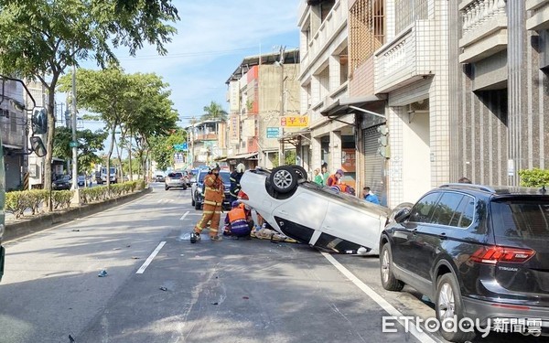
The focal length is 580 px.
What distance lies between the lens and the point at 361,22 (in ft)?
67.9

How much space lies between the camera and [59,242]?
544 inches

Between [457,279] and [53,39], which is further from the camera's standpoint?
[53,39]

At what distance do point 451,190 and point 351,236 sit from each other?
16.4ft

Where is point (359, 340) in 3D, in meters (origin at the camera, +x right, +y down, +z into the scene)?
(0.85, 1.71, 5.85)

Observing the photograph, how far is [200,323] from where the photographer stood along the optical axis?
647cm

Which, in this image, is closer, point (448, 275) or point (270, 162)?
point (448, 275)

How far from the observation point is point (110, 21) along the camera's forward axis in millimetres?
17062

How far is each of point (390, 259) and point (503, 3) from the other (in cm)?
616

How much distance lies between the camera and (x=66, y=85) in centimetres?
3102

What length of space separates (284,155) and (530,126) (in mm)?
31486

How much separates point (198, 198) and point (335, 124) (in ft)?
22.6

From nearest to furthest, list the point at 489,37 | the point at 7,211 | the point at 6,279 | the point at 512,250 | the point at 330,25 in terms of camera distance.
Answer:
the point at 512,250 → the point at 6,279 → the point at 489,37 → the point at 7,211 → the point at 330,25

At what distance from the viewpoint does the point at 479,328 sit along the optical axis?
5.49 m

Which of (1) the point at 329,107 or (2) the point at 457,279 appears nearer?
(2) the point at 457,279

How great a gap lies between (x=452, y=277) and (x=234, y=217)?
8426 millimetres

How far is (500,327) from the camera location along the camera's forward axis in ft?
17.5

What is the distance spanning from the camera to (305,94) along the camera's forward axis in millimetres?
35719

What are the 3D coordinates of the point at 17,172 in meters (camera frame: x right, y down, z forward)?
(-18.36, 0.07, 41.44)

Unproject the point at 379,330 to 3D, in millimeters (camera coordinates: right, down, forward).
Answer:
(1125, 1709, 6219)

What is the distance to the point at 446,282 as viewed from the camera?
19.7 ft

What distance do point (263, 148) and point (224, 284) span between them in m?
40.7

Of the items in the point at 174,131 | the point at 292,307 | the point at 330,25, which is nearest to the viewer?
the point at 292,307
